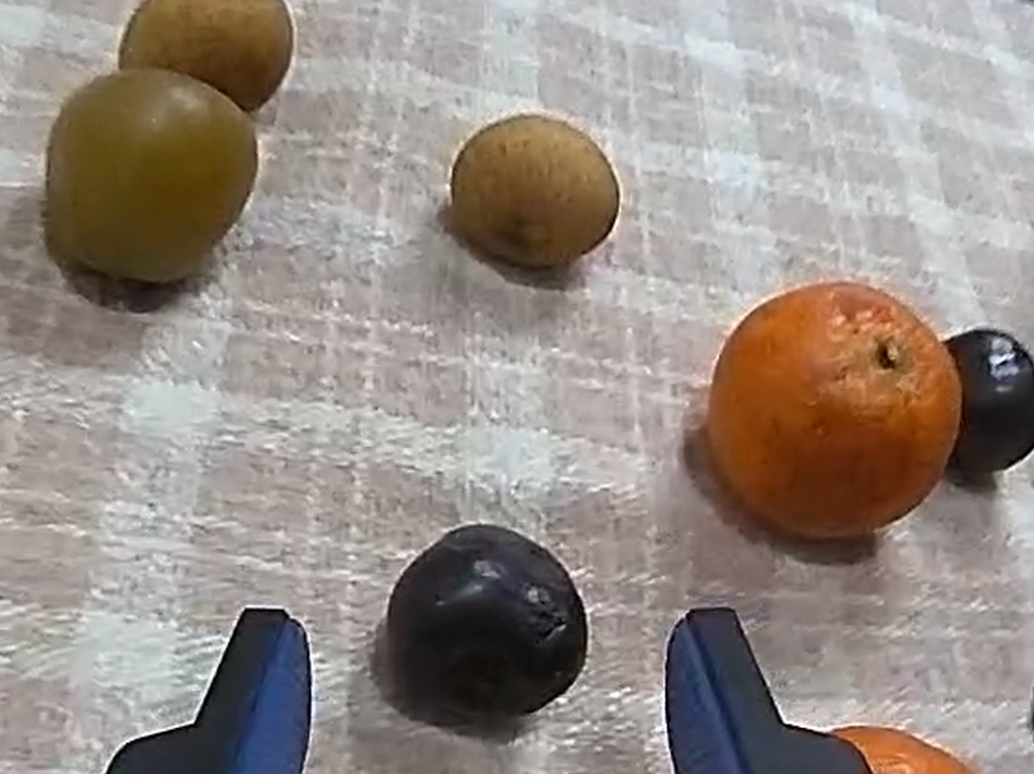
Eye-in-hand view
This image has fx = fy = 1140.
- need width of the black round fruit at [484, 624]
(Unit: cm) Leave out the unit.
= 2.5
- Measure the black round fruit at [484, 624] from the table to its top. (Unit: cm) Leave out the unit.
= 1.6
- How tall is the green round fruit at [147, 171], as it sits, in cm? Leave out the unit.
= 2.4
